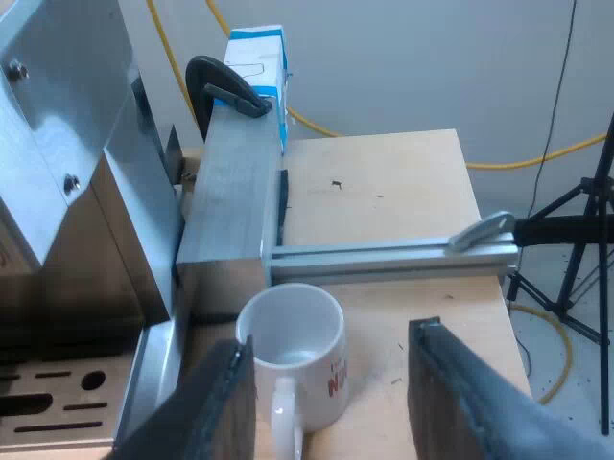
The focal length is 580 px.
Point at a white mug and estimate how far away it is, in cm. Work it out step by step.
Location: (295, 325)
Edge pixels: (277, 285), (320, 428)
Size in the image = √((320 - 277)² + (428 - 285)²) = 149 px
True size ≈ 11.9 cm
Depth = focal length × true size / size in the image = 580 × 11.9 / 149 = 46.3 cm
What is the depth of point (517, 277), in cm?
146.2
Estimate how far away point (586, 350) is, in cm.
139.1
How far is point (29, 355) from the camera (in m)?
0.485
